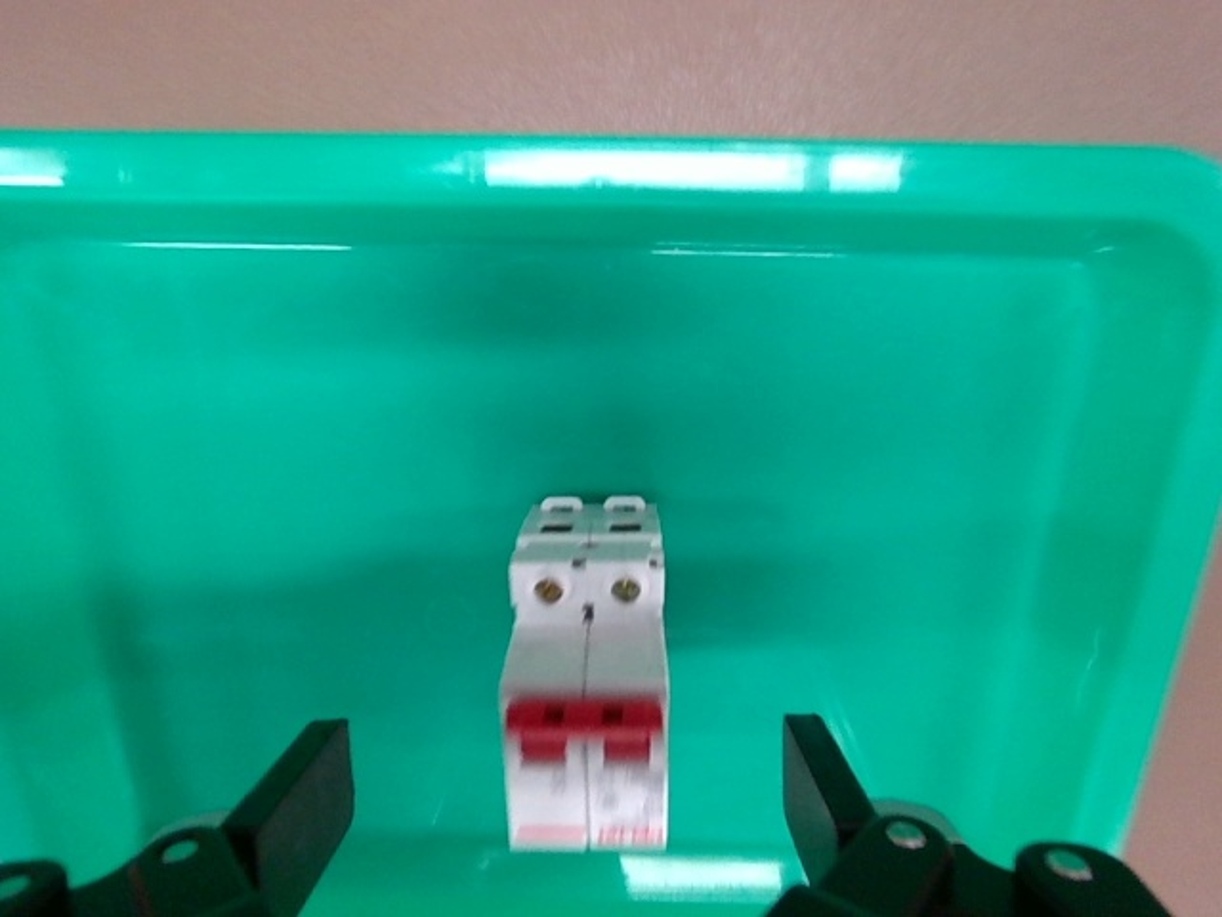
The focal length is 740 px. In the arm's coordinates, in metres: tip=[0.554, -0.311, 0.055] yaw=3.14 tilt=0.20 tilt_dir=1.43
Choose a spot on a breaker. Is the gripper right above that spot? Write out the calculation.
Breaker: at (587, 679)
Where the gripper would land: (566, 730)
Offset right in the picture ≈ 0.005 m
Offset up in the picture ≈ 0.015 m
Picture right, in the arm's axes = (cos(yaw), sin(yaw)) = (cos(3.14), sin(3.14)) = (-1.000, 0.002)
Picture up, in the arm's axes = (-sin(yaw), cos(yaw)) = (-0.002, -1.000)
Move = offset right × picture right + offset up × picture up = 0.005 × (-1.000, 0.002) + 0.015 × (-0.002, -1.000) = (-0.005, -0.015) m
Target = tip + move = (0.554, -0.311) + (-0.005, -0.015) = (0.549, -0.326) m
Distance to move = √((-0.005)² + (-0.015)²) = 0.016 m
Lined up (within 0.02 m)? 0.016 < 0.02, so yes
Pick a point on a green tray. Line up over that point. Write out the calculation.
Green tray: at (1070, 383)
Where the gripper would land: (566, 730)
Offset right in the picture ≈ 0.132 m
Offset up in the picture ≈ 0.065 m
Picture right, in the arm's axes = (cos(yaw), sin(yaw)) = (cos(3.14), sin(3.14)) = (-1.000, 0.002)
Picture up, in the arm's axes = (-sin(yaw), cos(yaw)) = (-0.002, -1.000)
Move = offset right × picture right + offset up × picture up = 0.132 × (-1.000, 0.002) + 0.065 × (-0.002, -1.000) = (-0.132, -0.065) m
Target = tip + move = (0.554, -0.311) + (-0.132, -0.065) = (0.422, -0.376) m
Distance to move = √((-0.132)² + (-0.065)²) = 0.147 m
Lined up to begin with (within 0.02 m)? 0.147 ≥ 0.02, so no
